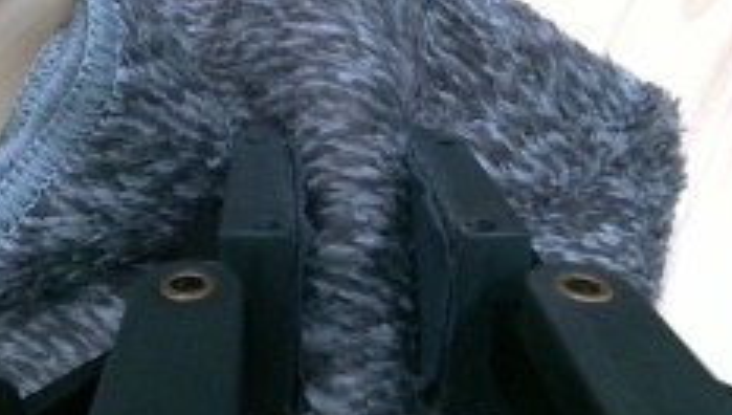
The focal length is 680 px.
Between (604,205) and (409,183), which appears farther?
(604,205)

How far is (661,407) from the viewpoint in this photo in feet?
0.190

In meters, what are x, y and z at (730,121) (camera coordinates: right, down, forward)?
(0.083, -0.020, 0.165)

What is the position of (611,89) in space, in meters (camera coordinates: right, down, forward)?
(0.051, -0.025, 0.148)

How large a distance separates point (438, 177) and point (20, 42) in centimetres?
10.1

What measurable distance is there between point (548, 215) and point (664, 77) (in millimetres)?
64

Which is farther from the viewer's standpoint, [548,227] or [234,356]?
[548,227]

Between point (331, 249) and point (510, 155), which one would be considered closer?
point (331, 249)

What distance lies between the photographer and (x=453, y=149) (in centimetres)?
10.0

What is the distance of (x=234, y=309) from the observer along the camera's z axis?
0.222 ft

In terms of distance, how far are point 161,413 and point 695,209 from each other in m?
0.132

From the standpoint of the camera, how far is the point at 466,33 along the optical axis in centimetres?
14.1

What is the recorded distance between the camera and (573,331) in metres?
0.067

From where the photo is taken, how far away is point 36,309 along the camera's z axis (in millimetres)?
93

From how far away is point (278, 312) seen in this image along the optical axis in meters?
0.079

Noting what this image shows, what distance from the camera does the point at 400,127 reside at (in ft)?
0.360

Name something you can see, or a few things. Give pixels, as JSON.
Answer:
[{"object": "grey cloth", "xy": [375, 86]}]
